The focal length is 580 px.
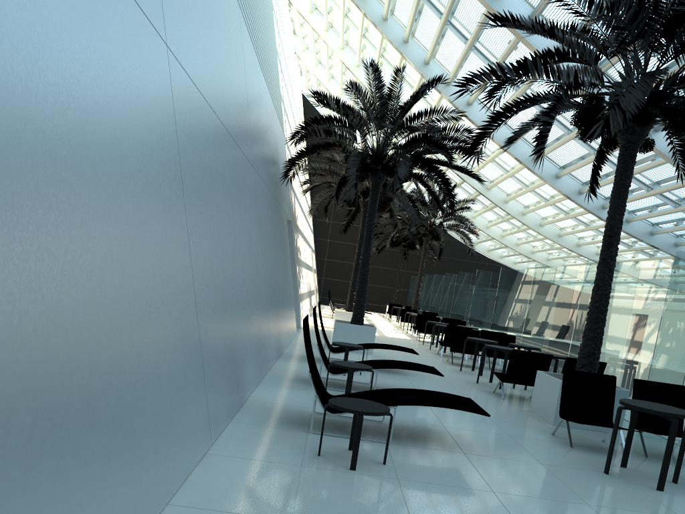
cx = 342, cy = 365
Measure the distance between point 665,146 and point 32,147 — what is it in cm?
1495

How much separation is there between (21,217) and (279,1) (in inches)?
860

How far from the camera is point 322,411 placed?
7.07 m

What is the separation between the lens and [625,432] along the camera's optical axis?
860cm

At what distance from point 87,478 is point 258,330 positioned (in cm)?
604

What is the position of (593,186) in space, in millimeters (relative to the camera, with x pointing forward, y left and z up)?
(10218, -4389, 3138)

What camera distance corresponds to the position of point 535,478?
5514 mm

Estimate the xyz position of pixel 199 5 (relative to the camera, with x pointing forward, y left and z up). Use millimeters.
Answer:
(6087, 1491, 3754)

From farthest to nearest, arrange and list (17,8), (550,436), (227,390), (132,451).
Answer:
(550,436), (227,390), (132,451), (17,8)

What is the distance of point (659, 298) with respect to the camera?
30.0ft

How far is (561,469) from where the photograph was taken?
599 centimetres

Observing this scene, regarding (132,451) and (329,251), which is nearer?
(132,451)

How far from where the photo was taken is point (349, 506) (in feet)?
13.7

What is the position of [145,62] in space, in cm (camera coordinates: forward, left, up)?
(402, 136, 209)

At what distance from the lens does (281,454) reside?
202 inches

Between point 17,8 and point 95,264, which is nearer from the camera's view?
point 17,8

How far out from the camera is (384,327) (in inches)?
966

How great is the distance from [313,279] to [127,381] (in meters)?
28.7

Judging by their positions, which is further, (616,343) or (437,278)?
(437,278)

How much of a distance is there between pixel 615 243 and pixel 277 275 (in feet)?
21.2

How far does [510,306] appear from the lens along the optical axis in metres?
16.6

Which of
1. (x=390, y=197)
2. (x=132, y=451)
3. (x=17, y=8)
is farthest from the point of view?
(x=390, y=197)

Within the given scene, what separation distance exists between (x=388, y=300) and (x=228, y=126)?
104 feet
